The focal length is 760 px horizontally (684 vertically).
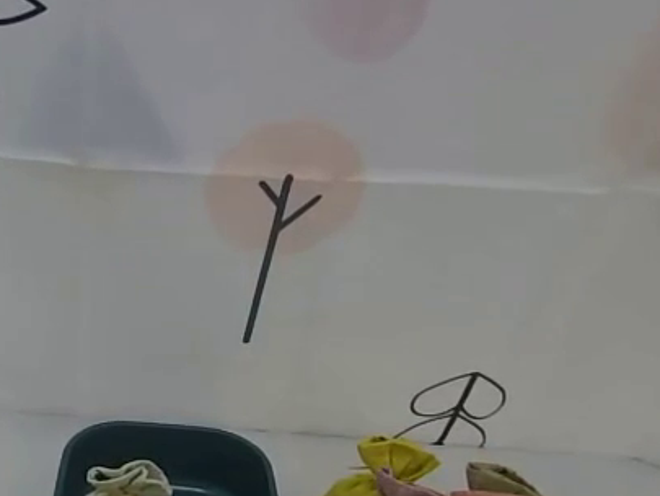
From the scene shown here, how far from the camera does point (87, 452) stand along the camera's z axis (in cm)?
55.5

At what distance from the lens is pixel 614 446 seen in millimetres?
795

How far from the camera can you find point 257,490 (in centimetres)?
57.7

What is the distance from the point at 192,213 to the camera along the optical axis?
582 mm

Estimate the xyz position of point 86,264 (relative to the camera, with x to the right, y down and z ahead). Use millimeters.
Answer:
(-194, 12, 596)

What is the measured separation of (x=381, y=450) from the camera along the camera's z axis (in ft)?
1.922

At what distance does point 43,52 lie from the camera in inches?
19.75

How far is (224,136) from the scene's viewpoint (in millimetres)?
552

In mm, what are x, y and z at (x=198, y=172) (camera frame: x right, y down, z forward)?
(-96, -62, 564)

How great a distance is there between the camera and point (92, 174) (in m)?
0.553

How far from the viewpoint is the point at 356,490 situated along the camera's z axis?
1.970ft
